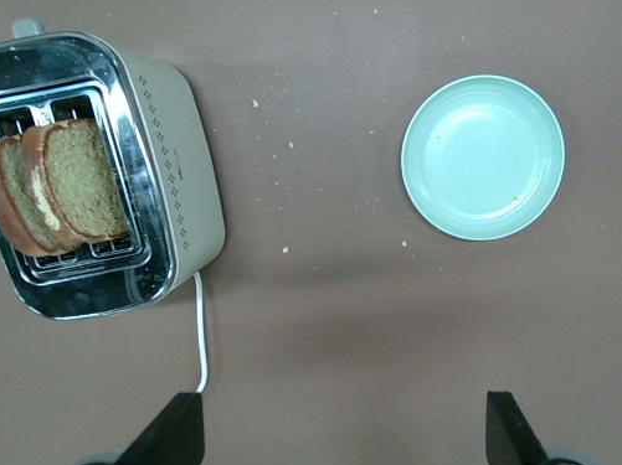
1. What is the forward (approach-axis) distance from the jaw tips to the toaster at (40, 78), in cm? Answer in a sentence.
The axial distance from the jaws to the toaster at (40, 78) is 25.0 centimetres.
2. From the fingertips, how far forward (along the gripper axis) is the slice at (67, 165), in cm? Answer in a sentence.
The axial distance from the jaws to the slice at (67, 165) is 23.6 centimetres.
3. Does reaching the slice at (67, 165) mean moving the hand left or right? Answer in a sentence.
Compared with the jaws, the slice at (67, 165) is off to the left.
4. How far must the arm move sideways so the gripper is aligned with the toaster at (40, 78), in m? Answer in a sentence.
To be in line with the toaster at (40, 78), the fingertips should slide 0.272 metres left.
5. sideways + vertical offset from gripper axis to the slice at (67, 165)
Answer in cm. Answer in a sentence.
To line the gripper up with the slice at (67, 165) in its own frame, it should move 24.4 centimetres left and 8.6 centimetres up.
